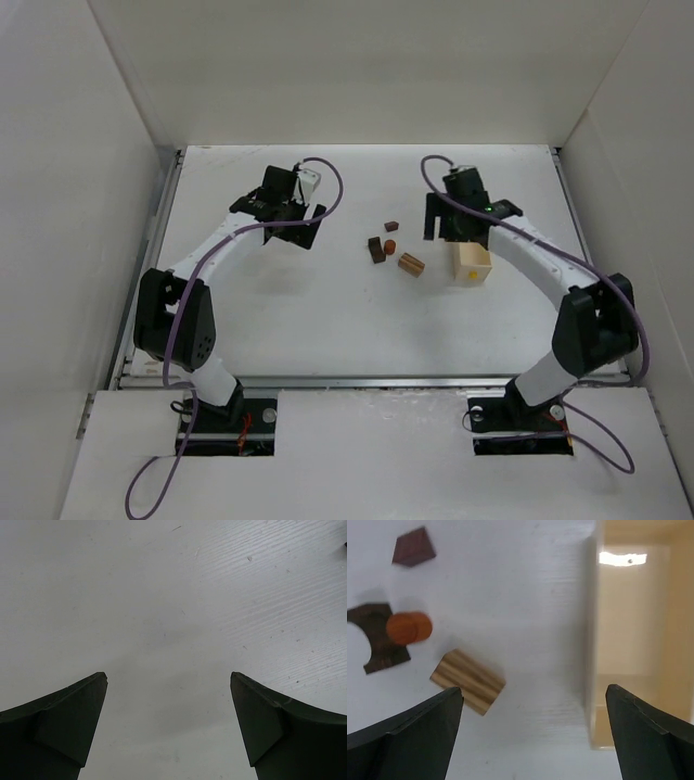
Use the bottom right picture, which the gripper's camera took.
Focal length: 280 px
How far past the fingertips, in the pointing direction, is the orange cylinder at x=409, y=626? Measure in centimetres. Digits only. 9.1
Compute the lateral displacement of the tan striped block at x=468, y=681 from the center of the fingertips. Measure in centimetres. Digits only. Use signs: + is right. -6.1
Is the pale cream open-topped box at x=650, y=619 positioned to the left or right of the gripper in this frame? right
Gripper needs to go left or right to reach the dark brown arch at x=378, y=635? left
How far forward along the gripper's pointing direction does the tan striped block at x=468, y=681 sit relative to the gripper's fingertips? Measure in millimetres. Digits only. 58
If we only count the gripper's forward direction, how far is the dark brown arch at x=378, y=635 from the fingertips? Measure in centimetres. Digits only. 9.8
